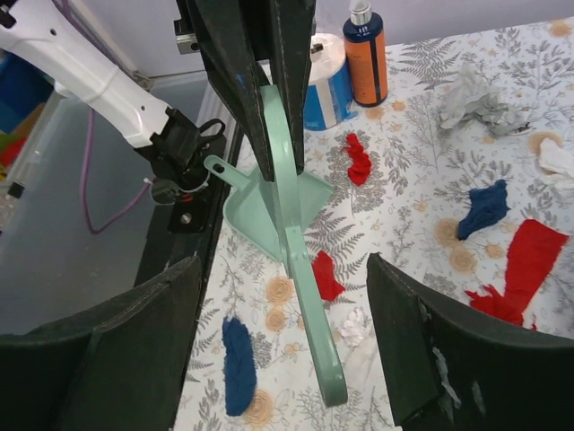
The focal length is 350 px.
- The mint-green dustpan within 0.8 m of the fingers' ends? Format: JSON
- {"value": true}
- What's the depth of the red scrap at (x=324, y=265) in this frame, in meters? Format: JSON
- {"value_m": 0.481}
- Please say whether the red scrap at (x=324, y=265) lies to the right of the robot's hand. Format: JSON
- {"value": true}
